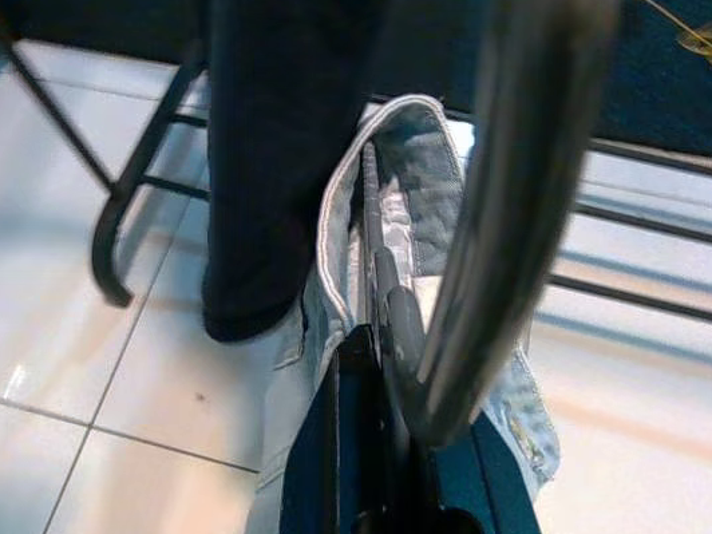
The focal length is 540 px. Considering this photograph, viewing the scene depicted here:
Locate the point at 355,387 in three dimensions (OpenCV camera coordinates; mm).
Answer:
(0, 18, 82)

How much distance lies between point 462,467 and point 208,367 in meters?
0.745

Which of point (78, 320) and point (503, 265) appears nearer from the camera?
point (503, 265)

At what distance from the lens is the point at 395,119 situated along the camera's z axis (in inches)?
6.24

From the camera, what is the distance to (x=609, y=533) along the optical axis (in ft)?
2.135

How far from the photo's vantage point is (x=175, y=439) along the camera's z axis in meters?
0.728

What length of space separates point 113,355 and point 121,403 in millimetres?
73

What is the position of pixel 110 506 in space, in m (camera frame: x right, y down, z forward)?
(-0.317, 0.308, 0.689)

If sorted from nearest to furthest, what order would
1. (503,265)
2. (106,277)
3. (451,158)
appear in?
(503,265)
(451,158)
(106,277)

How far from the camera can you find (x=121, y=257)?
841mm

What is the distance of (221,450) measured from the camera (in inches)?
28.47

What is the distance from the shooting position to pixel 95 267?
2.284 ft

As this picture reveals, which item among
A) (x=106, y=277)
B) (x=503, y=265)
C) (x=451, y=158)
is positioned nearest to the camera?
(x=503, y=265)

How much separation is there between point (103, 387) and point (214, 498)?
0.225 meters

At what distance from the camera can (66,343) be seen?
0.782 meters

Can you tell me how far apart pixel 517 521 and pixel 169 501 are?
73.3 centimetres

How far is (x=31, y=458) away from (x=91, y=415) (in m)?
0.090

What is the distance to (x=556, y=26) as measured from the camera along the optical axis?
49mm

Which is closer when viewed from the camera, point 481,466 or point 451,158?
point 481,466

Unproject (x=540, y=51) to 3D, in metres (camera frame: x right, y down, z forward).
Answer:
(0.017, -0.019, 0.050)

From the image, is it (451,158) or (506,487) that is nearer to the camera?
(506,487)

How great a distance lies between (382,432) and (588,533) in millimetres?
699

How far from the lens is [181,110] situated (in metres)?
0.844
